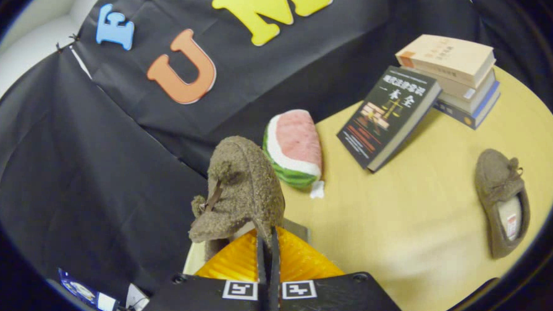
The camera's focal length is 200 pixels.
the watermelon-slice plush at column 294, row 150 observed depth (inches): 19
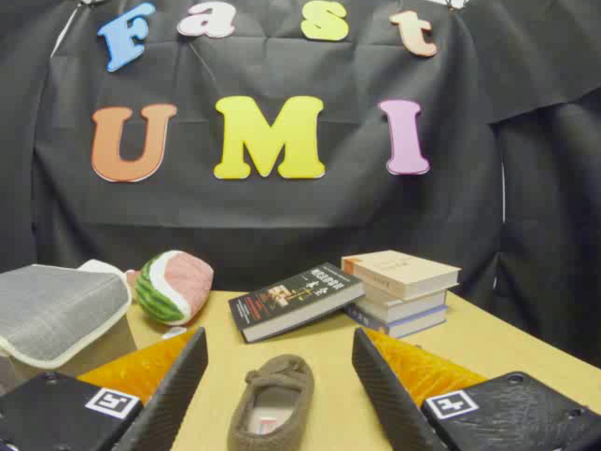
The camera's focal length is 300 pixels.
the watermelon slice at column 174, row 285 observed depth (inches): 22
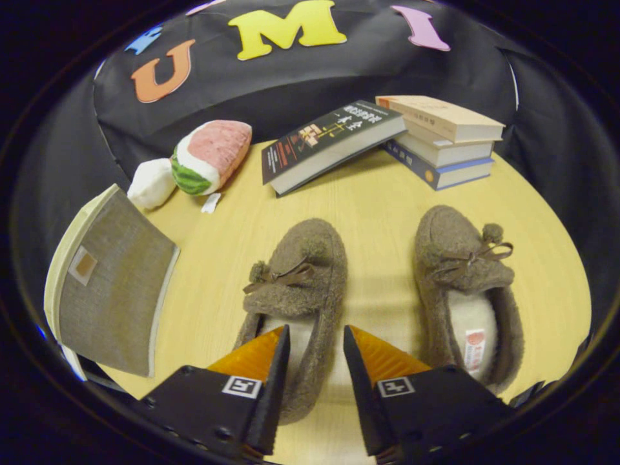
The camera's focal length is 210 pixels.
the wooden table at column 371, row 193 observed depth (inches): 13
